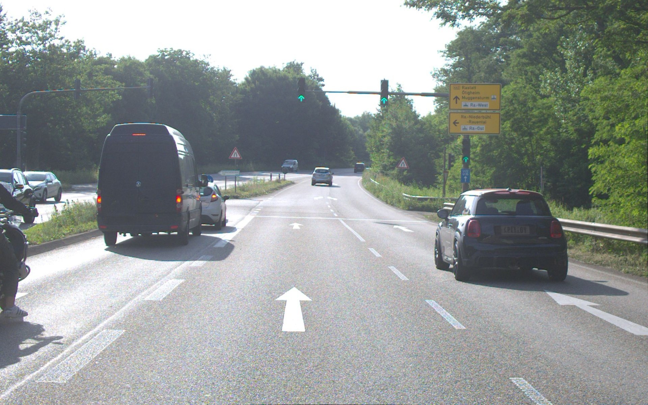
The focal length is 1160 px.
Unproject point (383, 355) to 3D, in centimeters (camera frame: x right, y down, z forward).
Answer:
(56, 141, 1045)

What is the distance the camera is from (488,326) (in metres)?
12.5

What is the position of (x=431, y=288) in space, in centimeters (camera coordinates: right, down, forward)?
(160, 131, 1689)

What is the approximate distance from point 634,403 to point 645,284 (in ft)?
33.9

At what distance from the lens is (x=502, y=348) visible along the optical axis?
35.5 ft

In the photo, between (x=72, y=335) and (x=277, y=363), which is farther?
(x=72, y=335)

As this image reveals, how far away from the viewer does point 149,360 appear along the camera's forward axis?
390 inches

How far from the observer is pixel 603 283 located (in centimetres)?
1830

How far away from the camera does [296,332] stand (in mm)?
11807

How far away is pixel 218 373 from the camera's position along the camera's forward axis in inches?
368

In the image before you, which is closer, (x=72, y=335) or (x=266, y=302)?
(x=72, y=335)

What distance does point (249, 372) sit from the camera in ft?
30.9

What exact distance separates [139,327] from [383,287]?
5.61m

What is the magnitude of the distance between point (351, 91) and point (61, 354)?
1663 inches

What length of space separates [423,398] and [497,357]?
7.23ft

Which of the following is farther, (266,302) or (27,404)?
(266,302)

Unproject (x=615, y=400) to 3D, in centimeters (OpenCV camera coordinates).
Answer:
(209, 143, 826)

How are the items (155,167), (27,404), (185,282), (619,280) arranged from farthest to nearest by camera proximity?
(155,167)
(619,280)
(185,282)
(27,404)

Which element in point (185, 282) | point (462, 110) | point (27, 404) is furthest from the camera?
point (462, 110)

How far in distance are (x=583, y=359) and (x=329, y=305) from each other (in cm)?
469

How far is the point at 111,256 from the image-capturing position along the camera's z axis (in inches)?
907

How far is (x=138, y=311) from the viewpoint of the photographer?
13.5 metres

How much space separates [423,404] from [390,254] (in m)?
16.5
